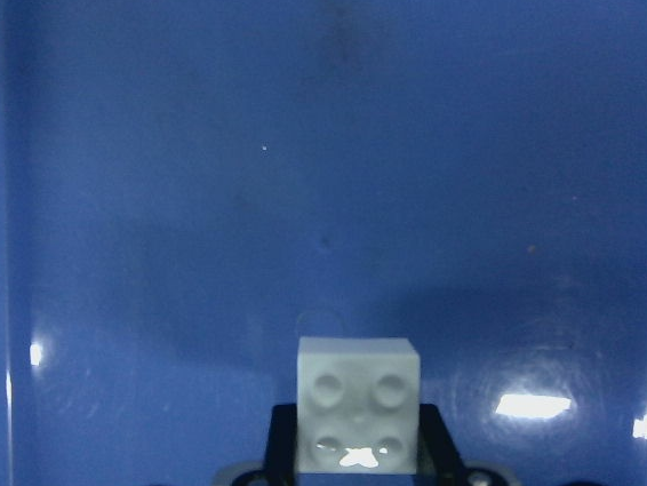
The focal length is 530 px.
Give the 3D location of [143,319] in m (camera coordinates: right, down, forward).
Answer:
(-0.058, 0.025, 0.170)

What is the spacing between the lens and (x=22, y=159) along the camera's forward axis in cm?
16.7

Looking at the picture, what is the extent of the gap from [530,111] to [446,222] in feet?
0.13

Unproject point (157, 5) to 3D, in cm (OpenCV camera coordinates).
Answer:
(-5.1, -7.2, 16.0)

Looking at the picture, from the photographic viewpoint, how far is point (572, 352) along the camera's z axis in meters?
0.16

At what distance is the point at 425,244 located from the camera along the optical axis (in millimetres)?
160

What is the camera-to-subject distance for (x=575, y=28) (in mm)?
152

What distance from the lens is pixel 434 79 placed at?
156 mm

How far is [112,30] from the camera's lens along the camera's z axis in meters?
0.16

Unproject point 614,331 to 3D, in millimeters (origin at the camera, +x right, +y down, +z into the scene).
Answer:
(88, 26, 159)

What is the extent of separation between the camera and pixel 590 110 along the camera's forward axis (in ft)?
0.51

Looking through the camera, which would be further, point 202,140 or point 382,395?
point 202,140

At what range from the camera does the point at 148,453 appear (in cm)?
17.4

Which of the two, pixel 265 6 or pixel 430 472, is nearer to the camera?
pixel 430 472

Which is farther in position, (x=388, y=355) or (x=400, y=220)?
(x=400, y=220)

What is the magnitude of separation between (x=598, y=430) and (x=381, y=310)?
0.08 metres

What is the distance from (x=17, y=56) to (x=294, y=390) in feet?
0.45

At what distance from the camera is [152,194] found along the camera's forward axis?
165 millimetres

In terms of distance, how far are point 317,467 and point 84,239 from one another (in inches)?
3.95

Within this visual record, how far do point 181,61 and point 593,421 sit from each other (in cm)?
16.8
